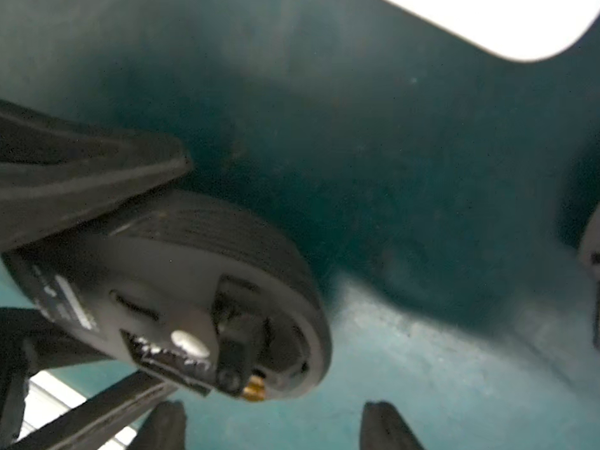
Point [488, 131] is at a depth of 100 mm.
The range from the camera to point [570, 218] is 103 mm.
From point [331, 35] to point [269, 102] it is 22 mm.
